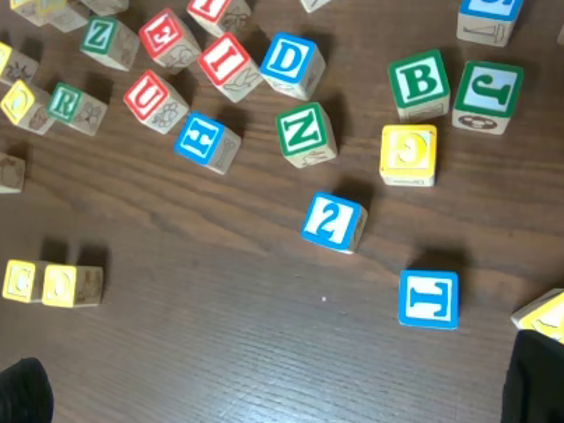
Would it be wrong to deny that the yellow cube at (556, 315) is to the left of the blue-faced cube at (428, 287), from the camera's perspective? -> no
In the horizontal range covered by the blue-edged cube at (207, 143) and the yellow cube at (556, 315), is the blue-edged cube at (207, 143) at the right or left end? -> left
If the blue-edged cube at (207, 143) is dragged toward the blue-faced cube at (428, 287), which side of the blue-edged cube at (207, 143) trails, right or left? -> left
